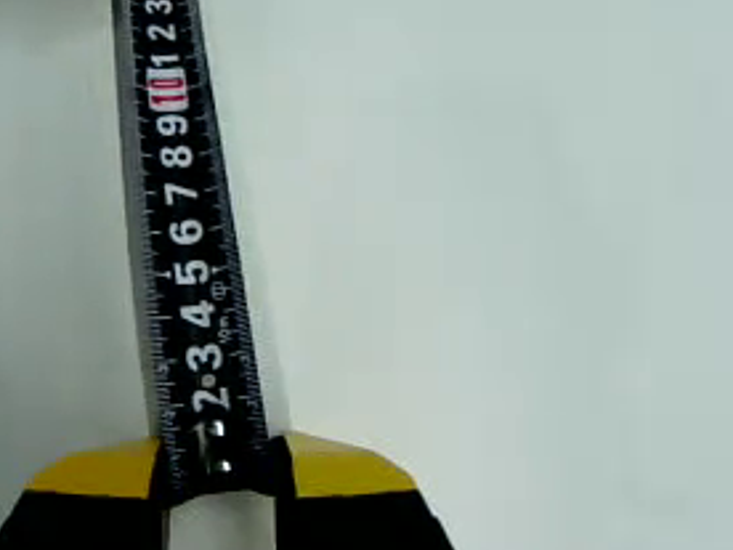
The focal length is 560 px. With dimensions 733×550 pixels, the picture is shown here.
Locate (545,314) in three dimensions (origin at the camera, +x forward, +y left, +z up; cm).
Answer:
(15.7, -5.2, -1.3)

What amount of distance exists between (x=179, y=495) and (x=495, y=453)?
81mm

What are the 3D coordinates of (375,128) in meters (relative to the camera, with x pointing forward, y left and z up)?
(0.157, -0.003, 0.041)

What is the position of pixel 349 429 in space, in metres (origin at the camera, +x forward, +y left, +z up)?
(0.138, 0.003, -0.038)

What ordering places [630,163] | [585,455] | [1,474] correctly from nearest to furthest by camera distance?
[1,474]
[585,455]
[630,163]

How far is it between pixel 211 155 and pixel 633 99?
15.1cm

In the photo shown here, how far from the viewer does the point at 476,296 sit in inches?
6.02

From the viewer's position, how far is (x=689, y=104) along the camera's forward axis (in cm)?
19.2

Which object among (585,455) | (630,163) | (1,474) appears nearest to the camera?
(1,474)

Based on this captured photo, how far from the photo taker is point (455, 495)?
0.463 feet

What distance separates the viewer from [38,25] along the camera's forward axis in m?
0.140

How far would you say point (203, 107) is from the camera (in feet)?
0.435

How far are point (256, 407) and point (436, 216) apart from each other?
0.071 m

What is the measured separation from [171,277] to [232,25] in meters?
0.083

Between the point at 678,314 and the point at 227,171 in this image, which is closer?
the point at 227,171

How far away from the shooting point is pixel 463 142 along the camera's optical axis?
0.162m

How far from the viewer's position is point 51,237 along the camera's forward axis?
0.129 m

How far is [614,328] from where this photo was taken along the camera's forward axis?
16.2 centimetres

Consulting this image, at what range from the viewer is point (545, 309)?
0.516ft

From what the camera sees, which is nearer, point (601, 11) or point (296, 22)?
point (296, 22)

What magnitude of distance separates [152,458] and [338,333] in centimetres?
6.0

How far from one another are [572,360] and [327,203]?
84 mm
